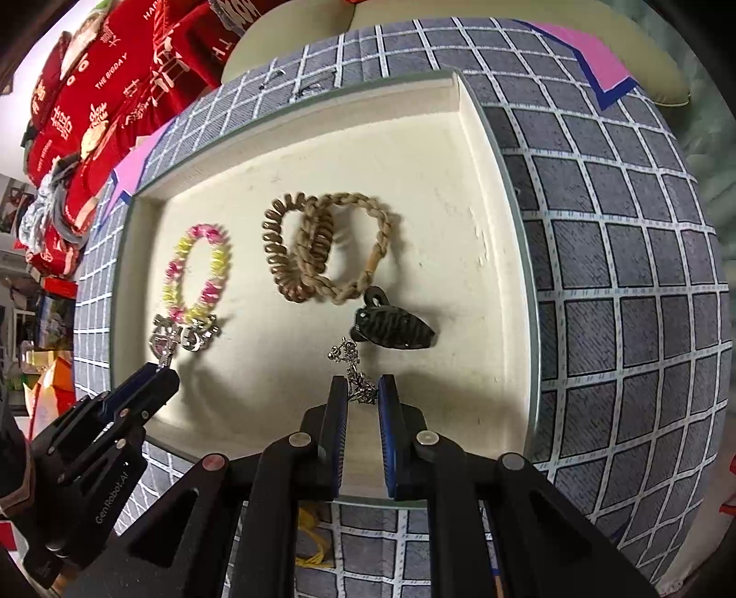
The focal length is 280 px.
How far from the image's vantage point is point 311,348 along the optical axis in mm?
143

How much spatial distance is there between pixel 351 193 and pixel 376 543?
195mm

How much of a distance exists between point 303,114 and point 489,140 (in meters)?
0.111

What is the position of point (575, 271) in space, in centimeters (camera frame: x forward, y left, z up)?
(11.1, -10.8, 2.1)

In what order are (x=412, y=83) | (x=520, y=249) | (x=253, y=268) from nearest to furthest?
1. (x=520, y=249)
2. (x=412, y=83)
3. (x=253, y=268)

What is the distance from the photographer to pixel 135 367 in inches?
7.44

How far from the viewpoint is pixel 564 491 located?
0.320 ft

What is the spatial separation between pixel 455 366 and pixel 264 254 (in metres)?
0.122

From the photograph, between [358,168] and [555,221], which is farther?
[358,168]

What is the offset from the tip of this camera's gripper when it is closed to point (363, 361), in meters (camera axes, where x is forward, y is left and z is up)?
(0.006, 0.000, 0.014)

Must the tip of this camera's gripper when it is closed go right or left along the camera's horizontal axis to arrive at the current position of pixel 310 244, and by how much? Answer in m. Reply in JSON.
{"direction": "left", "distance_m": 0.025}

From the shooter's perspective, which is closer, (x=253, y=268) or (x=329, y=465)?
(x=329, y=465)

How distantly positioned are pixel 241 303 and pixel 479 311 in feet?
0.432

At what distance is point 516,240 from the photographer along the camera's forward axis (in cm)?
9.4

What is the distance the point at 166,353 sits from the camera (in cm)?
17.0

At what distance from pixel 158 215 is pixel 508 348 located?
300mm

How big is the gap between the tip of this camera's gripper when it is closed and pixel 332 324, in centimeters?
3.7

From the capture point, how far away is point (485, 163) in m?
0.113

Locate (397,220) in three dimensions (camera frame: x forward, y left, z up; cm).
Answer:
(13.8, -1.9, 4.8)

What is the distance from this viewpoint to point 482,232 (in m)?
0.126

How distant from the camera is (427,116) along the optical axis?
0.460ft

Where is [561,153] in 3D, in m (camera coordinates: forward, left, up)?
(0.117, -0.120, 0.096)

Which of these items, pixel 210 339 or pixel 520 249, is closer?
pixel 520 249

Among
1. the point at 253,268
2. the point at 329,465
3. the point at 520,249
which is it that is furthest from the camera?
the point at 253,268

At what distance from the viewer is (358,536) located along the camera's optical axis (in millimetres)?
126

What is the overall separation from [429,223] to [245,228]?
114 mm

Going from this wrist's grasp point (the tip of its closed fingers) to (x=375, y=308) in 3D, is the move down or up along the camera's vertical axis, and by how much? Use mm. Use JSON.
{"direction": "up", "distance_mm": 39}
